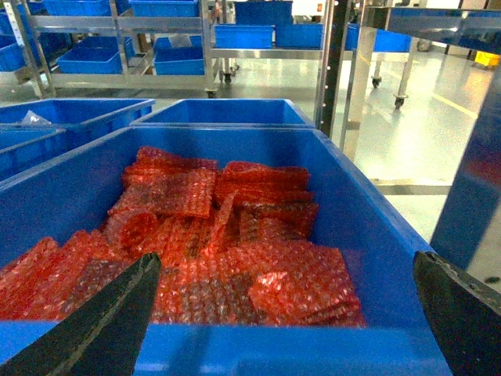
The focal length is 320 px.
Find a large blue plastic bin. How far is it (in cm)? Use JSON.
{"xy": [221, 113], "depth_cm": 100.3}
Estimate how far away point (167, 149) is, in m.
0.566
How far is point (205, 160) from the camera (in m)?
0.538
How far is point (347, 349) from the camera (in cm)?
12.6
